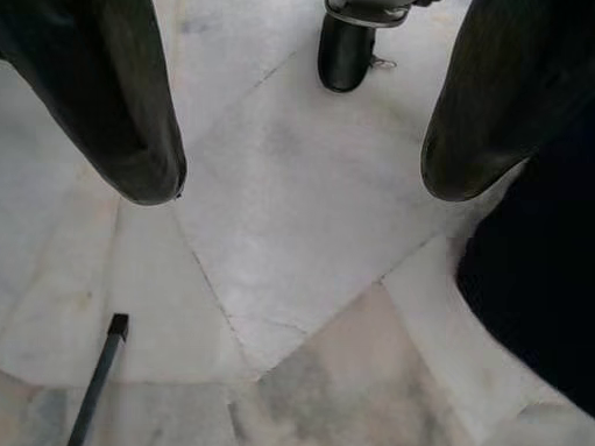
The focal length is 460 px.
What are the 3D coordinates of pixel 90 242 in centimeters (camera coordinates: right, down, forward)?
(-30.0, 2.9, 67.2)

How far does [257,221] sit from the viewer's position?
0.671 metres

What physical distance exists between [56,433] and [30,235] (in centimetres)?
30.7

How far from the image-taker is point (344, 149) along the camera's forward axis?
66.4 cm

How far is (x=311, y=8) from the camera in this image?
0.631 meters

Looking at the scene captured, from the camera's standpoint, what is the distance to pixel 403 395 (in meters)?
0.709

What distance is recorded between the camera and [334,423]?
2.342 feet

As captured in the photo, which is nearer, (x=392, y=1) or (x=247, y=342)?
(x=392, y=1)

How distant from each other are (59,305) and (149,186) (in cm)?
67.6

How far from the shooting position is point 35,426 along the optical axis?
27.76 inches

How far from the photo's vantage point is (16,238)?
2.199 ft

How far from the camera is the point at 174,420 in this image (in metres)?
0.708

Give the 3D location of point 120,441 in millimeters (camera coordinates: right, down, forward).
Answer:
(-273, 337, 710)

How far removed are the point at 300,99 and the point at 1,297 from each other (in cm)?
52.4

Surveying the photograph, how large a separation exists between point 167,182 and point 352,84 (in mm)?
549

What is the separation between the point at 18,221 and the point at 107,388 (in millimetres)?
278

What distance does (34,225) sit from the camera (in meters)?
0.669

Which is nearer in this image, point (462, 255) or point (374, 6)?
point (374, 6)

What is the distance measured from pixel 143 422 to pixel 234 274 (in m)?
0.272

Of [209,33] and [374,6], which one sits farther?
[209,33]

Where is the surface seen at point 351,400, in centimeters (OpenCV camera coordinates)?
(8.1, 27.1, 70.9)
